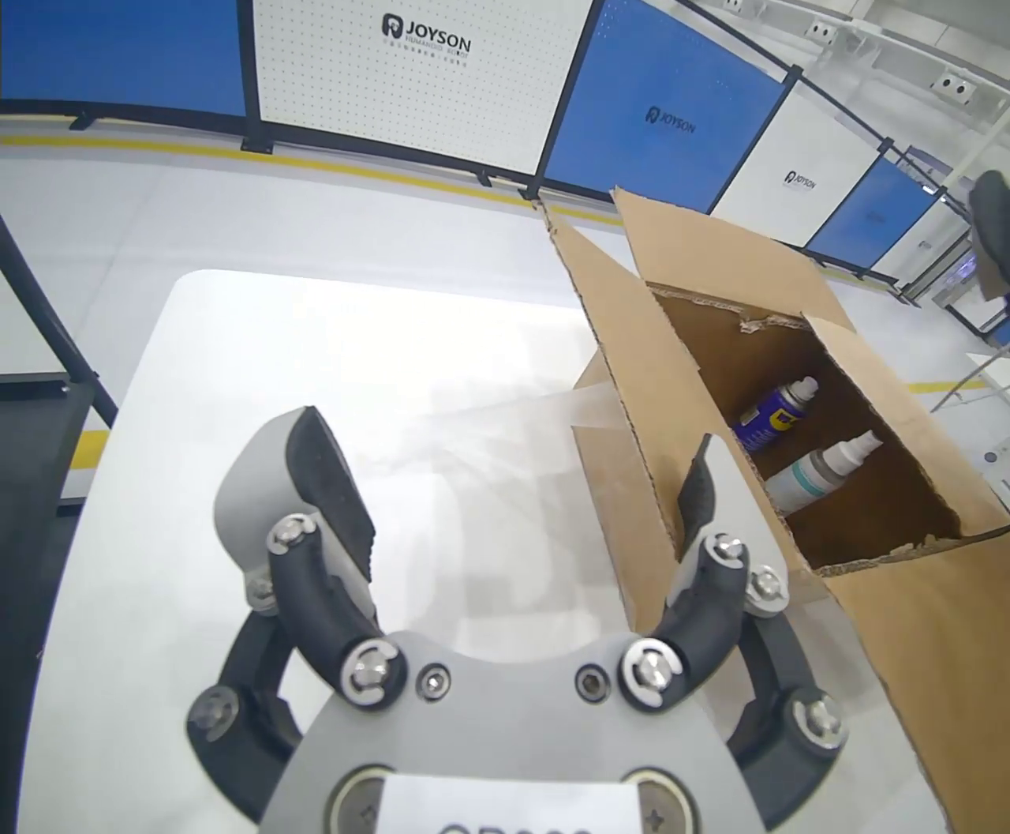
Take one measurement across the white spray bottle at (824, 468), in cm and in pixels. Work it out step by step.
Physical span ~ 4.0 cm
Opposite edges: (813, 450), (836, 489)
Apparent span = sqrt((836 - 813)**2 + (489 - 450)**2) = 45 px
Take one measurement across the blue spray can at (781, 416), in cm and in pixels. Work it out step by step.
Physical span ~ 4.2 cm
Opposite edges: (766, 397), (790, 427)
Apparent span = sqrt((790 - 766)**2 + (427 - 397)**2) = 38 px
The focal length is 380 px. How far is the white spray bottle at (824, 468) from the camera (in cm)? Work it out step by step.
Depth = focal length * physical span / apparent span = 380 * 4.0 / 45 = 33.8 cm
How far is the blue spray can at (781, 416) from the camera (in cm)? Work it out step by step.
Depth = focal length * physical span / apparent span = 380 * 4.2 / 38 = 42.0 cm
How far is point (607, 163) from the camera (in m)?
2.338
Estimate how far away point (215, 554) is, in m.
0.240
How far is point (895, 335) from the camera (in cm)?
324.6
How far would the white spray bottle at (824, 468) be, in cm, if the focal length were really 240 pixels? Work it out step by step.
Depth = focal length * physical span / apparent span = 240 * 4.0 / 45 = 21.3 cm
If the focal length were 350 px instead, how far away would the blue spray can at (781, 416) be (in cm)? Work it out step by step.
Depth = focal length * physical span / apparent span = 350 * 4.2 / 38 = 38.7 cm
